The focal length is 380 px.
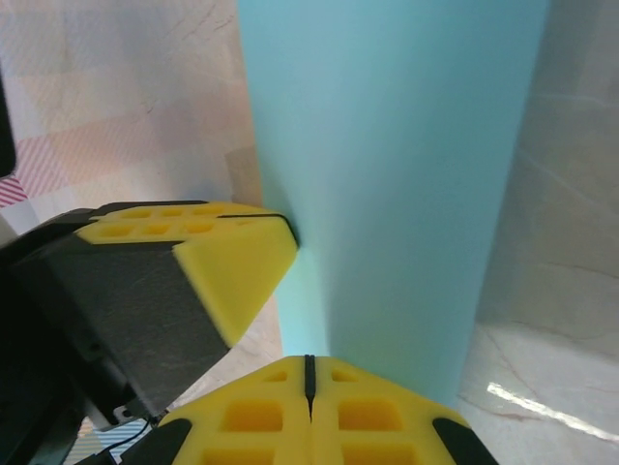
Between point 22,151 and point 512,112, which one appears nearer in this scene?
point 512,112

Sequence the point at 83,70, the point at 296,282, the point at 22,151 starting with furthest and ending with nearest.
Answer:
the point at 22,151 > the point at 83,70 > the point at 296,282

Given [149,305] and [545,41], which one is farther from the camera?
[149,305]

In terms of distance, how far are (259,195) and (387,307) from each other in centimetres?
5.9

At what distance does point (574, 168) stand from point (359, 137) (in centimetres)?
4.6

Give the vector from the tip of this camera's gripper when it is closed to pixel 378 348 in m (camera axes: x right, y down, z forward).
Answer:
(0.023, 0.003, 0.034)

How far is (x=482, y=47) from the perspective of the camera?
0.223 ft

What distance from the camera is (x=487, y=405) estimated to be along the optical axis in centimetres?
10.4

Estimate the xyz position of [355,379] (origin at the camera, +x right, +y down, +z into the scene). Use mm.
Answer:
(10, 29, 77)

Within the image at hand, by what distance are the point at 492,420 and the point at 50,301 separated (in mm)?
127

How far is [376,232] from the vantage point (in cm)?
10.5

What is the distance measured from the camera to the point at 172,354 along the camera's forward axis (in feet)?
0.361

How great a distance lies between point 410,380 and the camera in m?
0.122

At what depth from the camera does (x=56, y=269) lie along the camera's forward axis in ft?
0.320

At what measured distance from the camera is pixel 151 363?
11.0 cm

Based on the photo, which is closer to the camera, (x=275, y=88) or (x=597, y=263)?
(x=597, y=263)

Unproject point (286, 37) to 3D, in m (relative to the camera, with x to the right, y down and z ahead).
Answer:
(-0.005, -0.051, 0.098)

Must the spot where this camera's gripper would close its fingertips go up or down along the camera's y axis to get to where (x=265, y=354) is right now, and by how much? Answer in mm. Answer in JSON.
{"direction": "down", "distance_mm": 26}

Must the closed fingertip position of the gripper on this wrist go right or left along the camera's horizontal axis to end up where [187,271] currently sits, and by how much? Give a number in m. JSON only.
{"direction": "left", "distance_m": 0.033}

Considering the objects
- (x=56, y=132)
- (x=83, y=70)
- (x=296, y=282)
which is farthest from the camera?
(x=56, y=132)

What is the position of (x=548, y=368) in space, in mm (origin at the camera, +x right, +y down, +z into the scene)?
(56, 31, 86)

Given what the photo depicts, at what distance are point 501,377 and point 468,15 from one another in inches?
3.29

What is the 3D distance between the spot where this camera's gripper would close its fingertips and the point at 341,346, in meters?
0.051

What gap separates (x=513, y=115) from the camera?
0.227ft

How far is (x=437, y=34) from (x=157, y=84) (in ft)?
0.396

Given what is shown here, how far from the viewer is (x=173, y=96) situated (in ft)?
0.488
